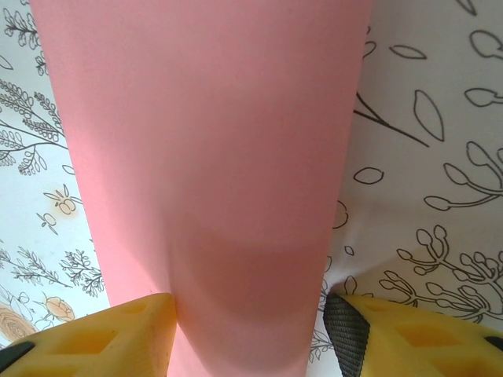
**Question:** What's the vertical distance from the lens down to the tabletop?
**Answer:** The camera is at 6.9 centimeters.

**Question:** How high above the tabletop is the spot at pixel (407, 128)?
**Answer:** It's 0.0 centimeters up.

